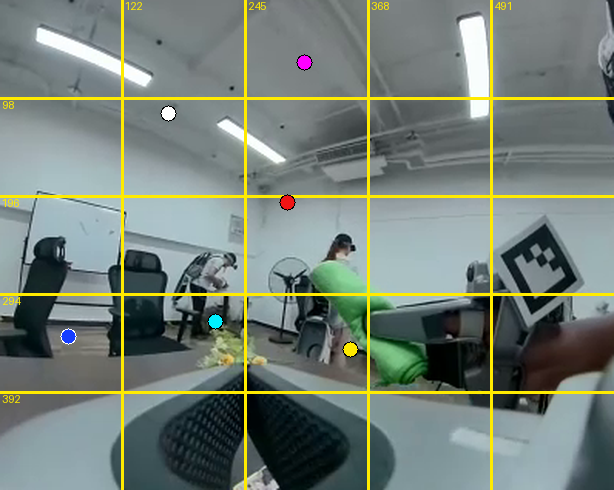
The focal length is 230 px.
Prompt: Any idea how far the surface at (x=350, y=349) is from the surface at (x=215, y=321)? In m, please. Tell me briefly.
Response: approx 2.26 m

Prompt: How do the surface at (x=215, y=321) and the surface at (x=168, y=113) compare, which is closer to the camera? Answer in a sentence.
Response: The surface at (x=168, y=113) is nearer.

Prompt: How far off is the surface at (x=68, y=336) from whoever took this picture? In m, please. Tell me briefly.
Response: About 1.63 m.

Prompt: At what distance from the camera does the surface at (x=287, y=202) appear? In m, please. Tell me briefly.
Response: About 4.86 m.

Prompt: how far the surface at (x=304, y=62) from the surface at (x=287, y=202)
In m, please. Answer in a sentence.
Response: That's roughly 2.82 m.

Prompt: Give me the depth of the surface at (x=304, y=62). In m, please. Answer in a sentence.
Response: I'd say 2.35 m.

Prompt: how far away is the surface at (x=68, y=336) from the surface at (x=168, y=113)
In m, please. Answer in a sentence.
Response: That's roughly 3.30 m.

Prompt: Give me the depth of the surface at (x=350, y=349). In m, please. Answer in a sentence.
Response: That's 3.59 m.

